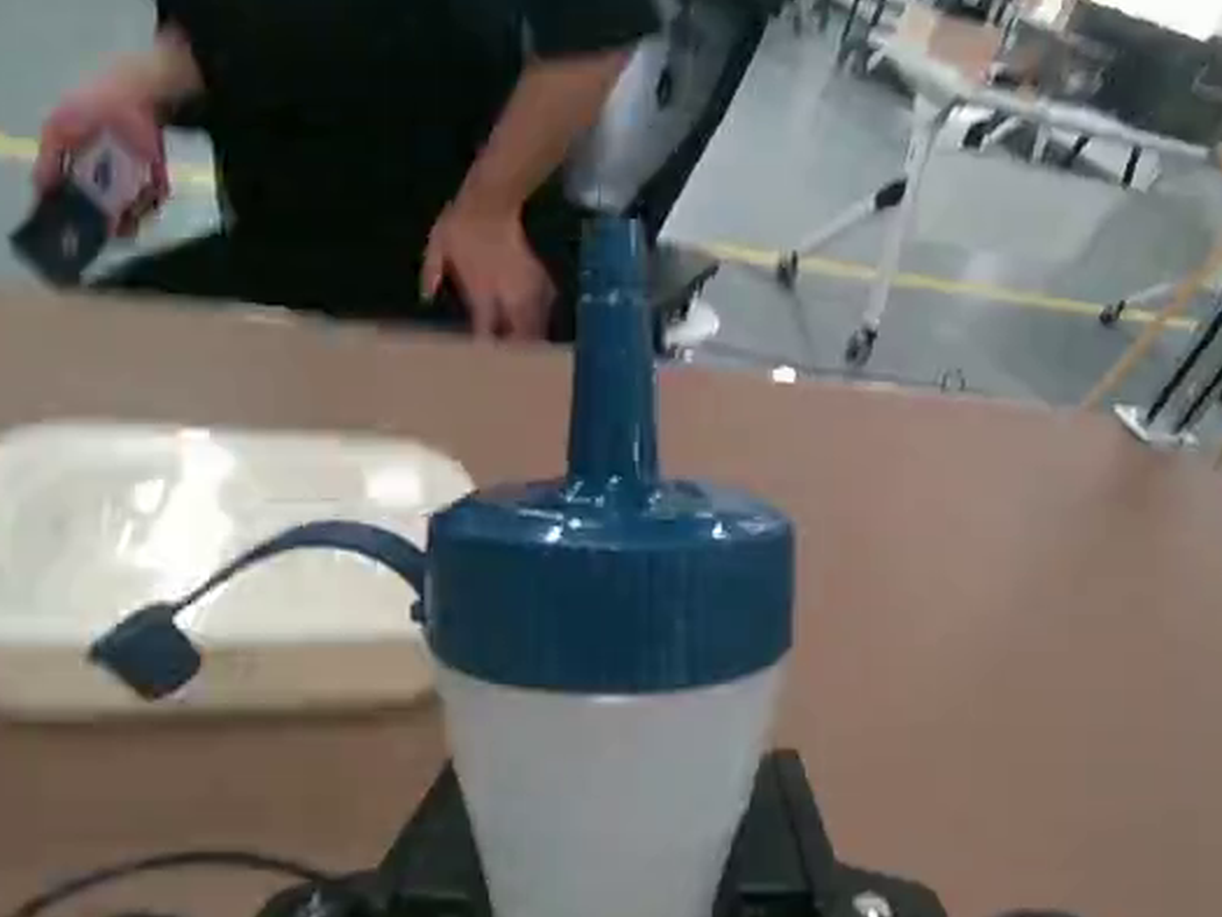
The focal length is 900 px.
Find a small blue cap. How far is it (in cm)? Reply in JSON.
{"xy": [611, 580], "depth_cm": 9.1}
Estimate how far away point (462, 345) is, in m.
0.639
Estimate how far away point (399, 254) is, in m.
0.976
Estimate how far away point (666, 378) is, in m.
0.682
